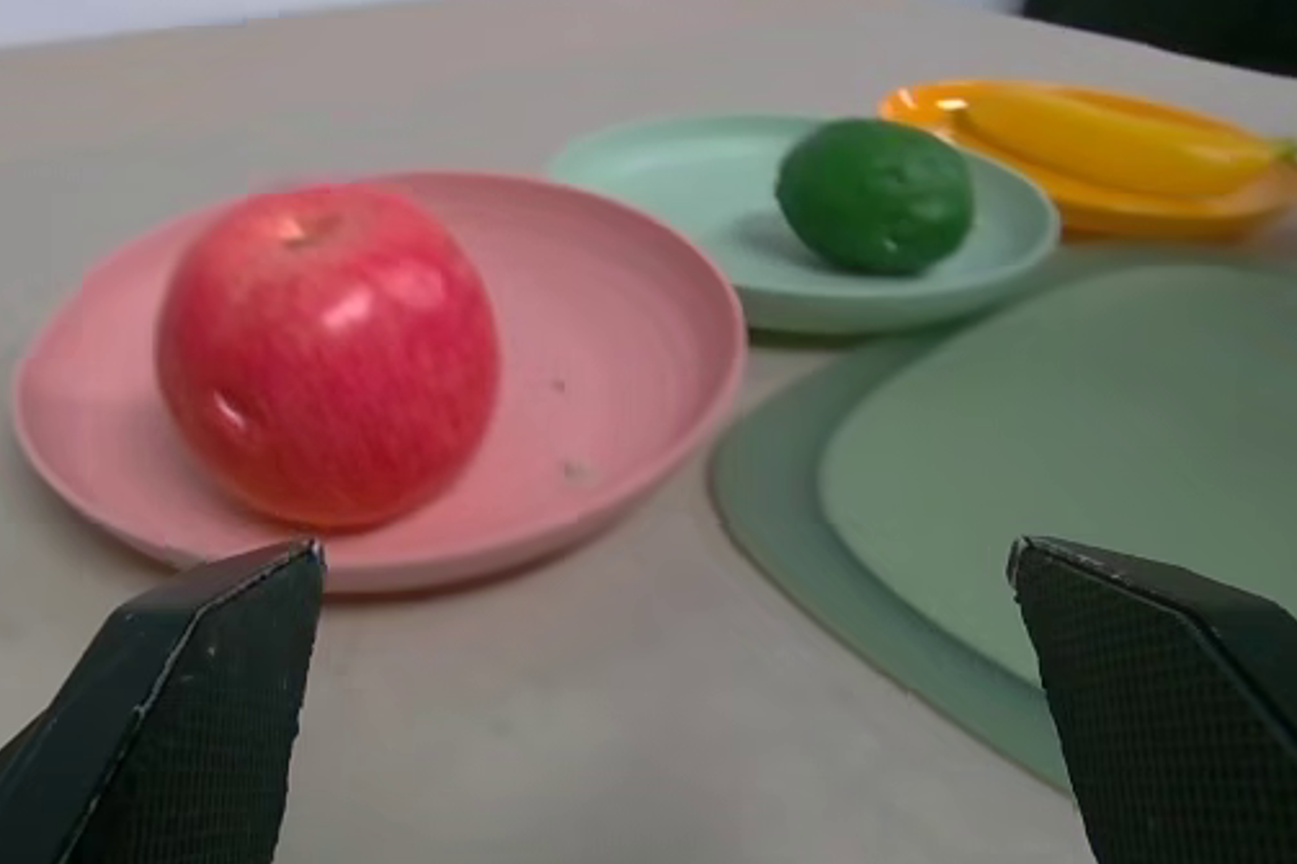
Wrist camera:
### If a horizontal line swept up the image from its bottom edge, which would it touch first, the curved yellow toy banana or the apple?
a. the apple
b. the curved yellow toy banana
a

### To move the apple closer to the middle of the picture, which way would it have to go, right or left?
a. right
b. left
a

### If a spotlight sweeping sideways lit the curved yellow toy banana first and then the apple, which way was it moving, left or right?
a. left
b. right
a

